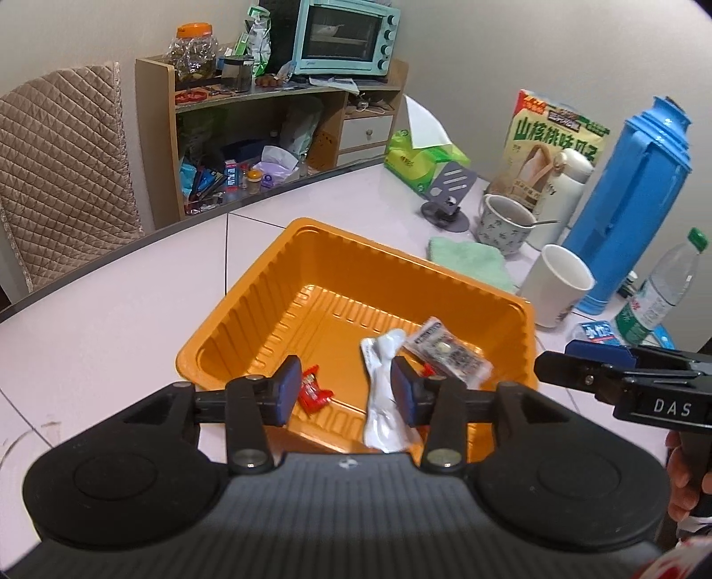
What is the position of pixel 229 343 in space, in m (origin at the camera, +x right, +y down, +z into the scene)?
(-0.096, 0.050, 0.256)

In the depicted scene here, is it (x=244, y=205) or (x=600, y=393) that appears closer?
(x=600, y=393)

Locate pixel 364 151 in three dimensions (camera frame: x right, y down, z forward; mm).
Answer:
(64, -509, 1230)

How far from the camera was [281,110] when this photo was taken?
1203mm

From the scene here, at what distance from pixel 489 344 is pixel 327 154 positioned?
1010mm

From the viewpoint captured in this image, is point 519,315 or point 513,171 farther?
point 513,171

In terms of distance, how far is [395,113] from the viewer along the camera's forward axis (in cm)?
122.2

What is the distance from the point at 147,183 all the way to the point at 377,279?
43.03 inches

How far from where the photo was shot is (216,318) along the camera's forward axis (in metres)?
0.242

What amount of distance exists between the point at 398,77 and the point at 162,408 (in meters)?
1.371

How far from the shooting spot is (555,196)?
46.3cm

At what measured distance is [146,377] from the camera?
0.849 feet

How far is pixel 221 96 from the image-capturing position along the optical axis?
0.714m

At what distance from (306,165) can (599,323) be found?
3.573 ft

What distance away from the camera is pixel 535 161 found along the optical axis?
0.510 m

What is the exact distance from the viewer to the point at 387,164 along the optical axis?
63.4cm

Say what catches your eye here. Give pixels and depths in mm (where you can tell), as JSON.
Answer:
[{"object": "clear printed packet", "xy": [445, 353]}, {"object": "shelf", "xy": [249, 147], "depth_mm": 1061}, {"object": "orange plastic tray", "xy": [311, 276], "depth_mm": 370}, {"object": "red candy", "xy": [313, 392], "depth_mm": 265}, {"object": "water bottle", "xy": [658, 290]}, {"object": "chair", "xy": [58, 177]}]

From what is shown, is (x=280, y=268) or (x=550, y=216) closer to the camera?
(x=280, y=268)
